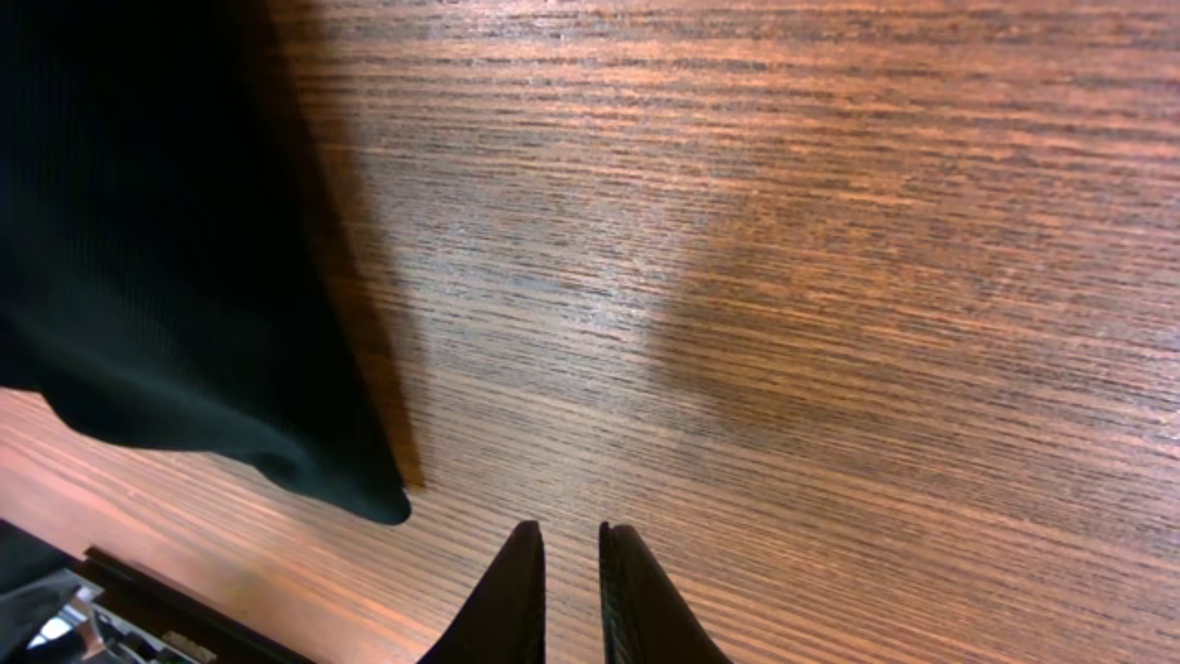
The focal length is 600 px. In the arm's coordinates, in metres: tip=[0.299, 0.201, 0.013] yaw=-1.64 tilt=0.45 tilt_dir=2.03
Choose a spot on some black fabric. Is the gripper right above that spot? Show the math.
Black fabric: pixel (174, 340)
Going straight down, the gripper lands at: (636, 437)
Offset right in the picture ≈ -0.089 m
Offset up in the picture ≈ 0.013 m
Picture right, in the arm's axes = (cos(yaw), sin(yaw)) = (cos(-1.64), sin(-1.64)) = (-0.069, -0.998)
Picture up, in the arm's axes = (-sin(yaw), cos(yaw)) = (0.998, -0.069)
Move = offset right × picture right + offset up × picture up = -0.089 × (-0.069, -0.998) + 0.013 × (0.998, -0.069) = (0.019, 0.088) m
Target = tip + move = (0.299, 0.201) + (0.019, 0.088) = (0.318, 0.289) m
Distance to move = √(0.019² + 0.088²) = 0.090 m
Lined up (within 0.02 m)? 0.090 ≥ 0.02, so no
